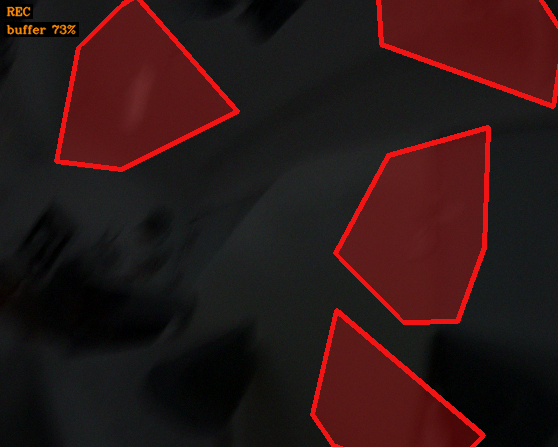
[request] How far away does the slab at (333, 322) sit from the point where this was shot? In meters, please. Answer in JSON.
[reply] {"estimate_m": 0.08}
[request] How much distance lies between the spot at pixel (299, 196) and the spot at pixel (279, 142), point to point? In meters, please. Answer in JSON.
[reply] {"estimate_m": 2.61}
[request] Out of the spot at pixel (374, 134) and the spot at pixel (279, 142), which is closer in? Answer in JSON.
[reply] {"estimate": "spot at pixel (374, 134)"}
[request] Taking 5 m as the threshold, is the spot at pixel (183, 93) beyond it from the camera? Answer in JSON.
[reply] {"estimate": false}
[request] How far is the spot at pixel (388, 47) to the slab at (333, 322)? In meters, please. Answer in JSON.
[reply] {"estimate_m": 2.18}
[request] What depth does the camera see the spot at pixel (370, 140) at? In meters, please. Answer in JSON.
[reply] {"estimate_m": 1.37}
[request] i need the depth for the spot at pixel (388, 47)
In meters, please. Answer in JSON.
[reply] {"estimate_m": 1.28}
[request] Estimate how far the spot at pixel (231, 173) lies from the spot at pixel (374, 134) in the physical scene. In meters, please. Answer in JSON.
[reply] {"estimate_m": 2.56}
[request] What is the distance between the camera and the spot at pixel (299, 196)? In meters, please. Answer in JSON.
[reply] {"estimate_m": 0.15}
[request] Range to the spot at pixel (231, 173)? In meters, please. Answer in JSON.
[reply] {"estimate_m": 3.43}
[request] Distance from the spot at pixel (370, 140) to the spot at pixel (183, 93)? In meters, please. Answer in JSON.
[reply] {"estimate_m": 2.73}
